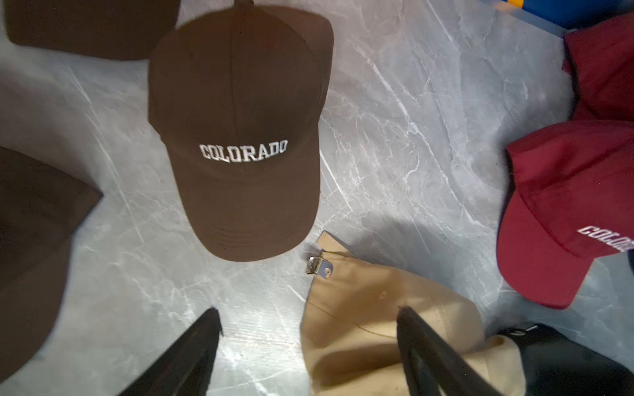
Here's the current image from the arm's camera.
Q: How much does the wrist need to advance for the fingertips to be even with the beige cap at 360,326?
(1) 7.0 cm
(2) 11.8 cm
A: (1) 7.0 cm
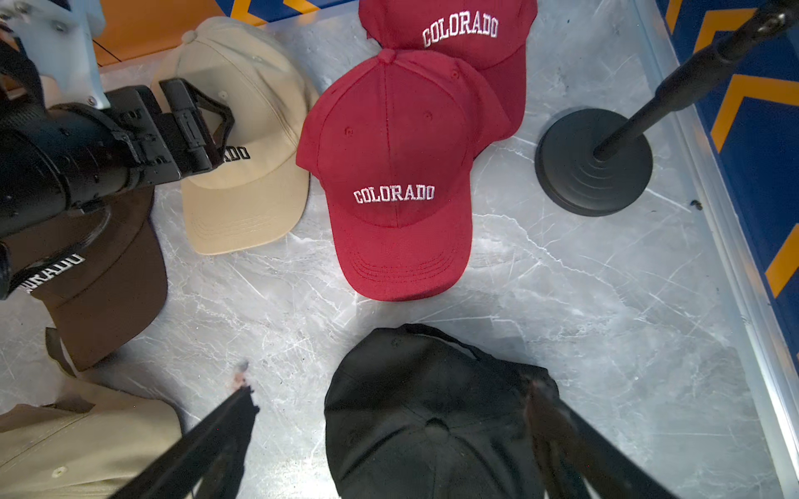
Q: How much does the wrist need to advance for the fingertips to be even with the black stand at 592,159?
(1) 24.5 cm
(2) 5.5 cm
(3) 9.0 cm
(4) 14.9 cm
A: (1) 24.5 cm
